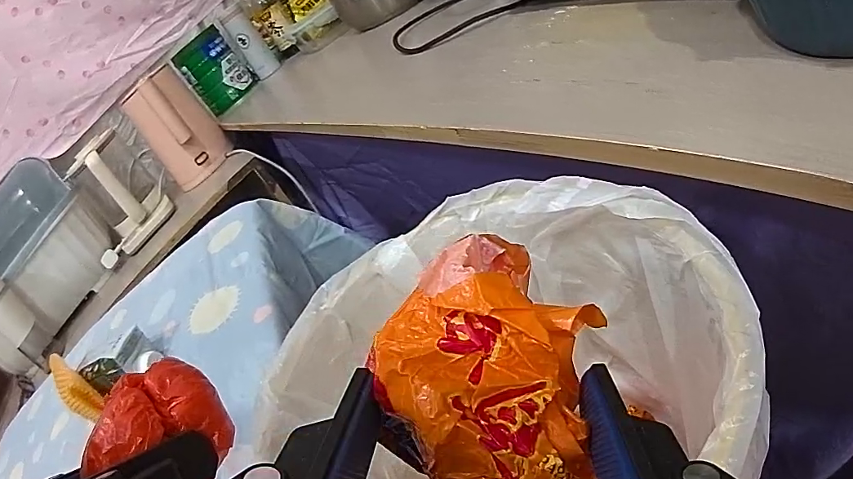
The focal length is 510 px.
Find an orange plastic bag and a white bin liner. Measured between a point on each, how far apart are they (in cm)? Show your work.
Orange plastic bag: at (470, 361), depth ≈ 11.2 cm
White bin liner: at (679, 347), depth ≈ 25.2 cm
Difference across the image ≈ 11.0 cm
Depth difference = 25.2 - 11.2 = 14.0 cm
Distance = √(difference across the image² + depth difference²) = √(11.0² + 14.0²) = 17.8 cm
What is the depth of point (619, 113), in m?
0.292
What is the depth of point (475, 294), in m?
0.119
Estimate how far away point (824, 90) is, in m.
0.225
